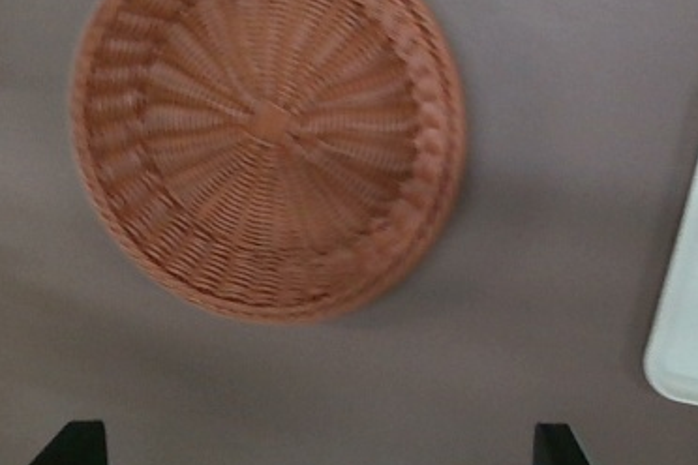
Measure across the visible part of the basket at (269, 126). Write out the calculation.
Actual size ~ 28.9 cm
Edges: (74, 120), (462, 120)
Apparent size = 462 - 74 = 388 px
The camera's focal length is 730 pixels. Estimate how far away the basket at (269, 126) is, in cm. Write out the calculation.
Depth = focal length * actual size / apparent size = 730 * 28.9 / 388 = 54.4 cm
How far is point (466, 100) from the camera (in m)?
0.547
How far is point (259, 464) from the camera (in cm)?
64.7
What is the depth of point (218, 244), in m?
0.585
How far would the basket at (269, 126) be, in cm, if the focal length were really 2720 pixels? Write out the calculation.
Depth = focal length * actual size / apparent size = 2720 * 28.9 / 388 = 202.6 cm
